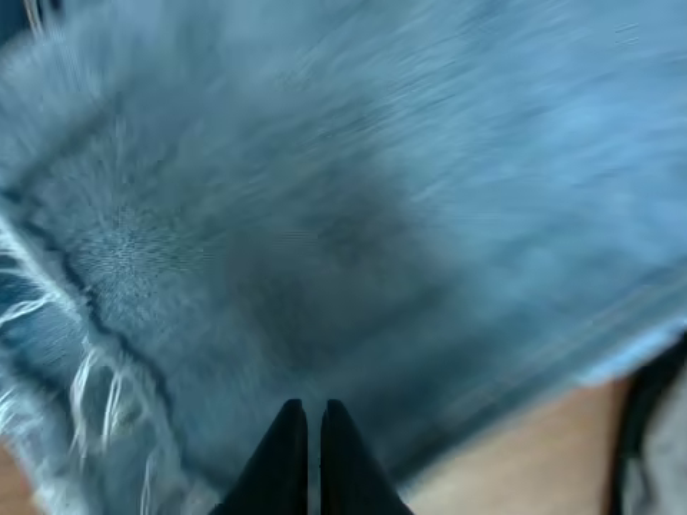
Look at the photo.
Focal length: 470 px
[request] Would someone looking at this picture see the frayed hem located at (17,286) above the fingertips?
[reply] yes
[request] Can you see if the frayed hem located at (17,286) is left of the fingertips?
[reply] yes
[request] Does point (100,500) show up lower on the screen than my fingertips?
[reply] yes
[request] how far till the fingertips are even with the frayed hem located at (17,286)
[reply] 28 mm
